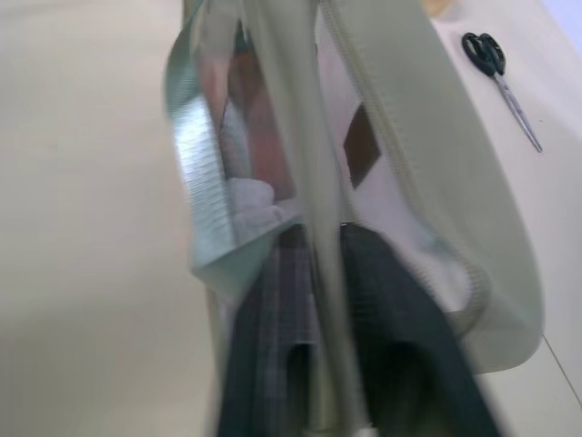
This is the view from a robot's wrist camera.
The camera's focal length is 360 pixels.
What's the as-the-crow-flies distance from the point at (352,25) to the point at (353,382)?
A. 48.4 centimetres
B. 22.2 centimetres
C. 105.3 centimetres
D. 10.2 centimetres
D
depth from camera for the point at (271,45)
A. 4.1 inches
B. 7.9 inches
A
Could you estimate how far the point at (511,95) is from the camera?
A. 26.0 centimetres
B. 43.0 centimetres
B
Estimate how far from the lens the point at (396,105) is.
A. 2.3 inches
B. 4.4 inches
B
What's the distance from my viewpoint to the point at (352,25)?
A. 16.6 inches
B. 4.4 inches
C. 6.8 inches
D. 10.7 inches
B
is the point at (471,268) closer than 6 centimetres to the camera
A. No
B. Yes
A
